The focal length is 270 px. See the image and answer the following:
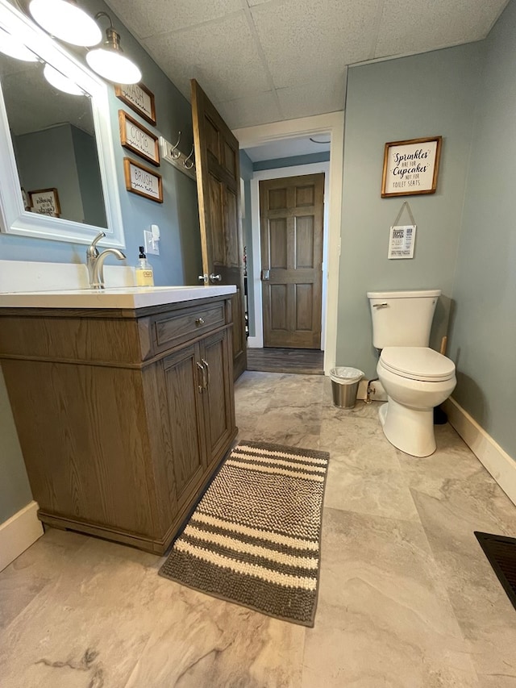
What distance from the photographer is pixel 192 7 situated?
1307 millimetres

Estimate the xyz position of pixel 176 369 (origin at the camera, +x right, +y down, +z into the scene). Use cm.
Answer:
(-27, 9, 91)

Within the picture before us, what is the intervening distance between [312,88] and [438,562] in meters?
2.70

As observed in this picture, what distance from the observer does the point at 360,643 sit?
692 mm

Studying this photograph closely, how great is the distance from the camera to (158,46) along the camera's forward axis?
4.97ft

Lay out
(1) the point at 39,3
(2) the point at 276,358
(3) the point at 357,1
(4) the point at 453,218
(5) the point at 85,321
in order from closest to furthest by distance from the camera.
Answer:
(5) the point at 85,321, (1) the point at 39,3, (3) the point at 357,1, (4) the point at 453,218, (2) the point at 276,358

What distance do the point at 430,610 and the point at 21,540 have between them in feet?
4.29

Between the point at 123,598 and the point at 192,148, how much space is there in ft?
8.25

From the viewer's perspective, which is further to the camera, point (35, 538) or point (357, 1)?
point (357, 1)

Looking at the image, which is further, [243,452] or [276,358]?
[276,358]

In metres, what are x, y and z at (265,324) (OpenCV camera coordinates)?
(0.10, -0.26, 3.61)

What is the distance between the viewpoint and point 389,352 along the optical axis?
156 centimetres

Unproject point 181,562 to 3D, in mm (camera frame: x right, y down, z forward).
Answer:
(-254, 720, 901)

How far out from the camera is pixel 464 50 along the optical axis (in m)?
1.56

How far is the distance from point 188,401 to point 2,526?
702 millimetres

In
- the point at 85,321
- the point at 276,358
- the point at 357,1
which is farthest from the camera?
the point at 276,358

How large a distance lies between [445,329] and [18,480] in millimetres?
2363

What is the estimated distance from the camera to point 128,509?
34.5 inches

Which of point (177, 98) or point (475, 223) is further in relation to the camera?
point (177, 98)

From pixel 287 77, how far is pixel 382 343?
6.09 ft

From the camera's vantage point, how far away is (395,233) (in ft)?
5.98

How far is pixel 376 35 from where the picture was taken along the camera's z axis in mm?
1503

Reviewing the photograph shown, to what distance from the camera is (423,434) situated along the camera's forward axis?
1.41 meters
